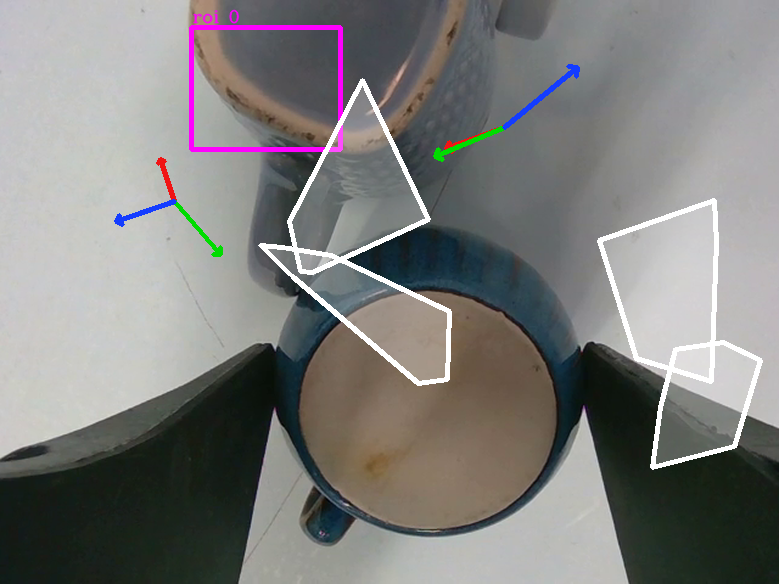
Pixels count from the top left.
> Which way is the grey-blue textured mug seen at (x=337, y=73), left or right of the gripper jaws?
Confirmed: left.
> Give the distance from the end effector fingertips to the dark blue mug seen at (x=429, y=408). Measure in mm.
27 millimeters away.
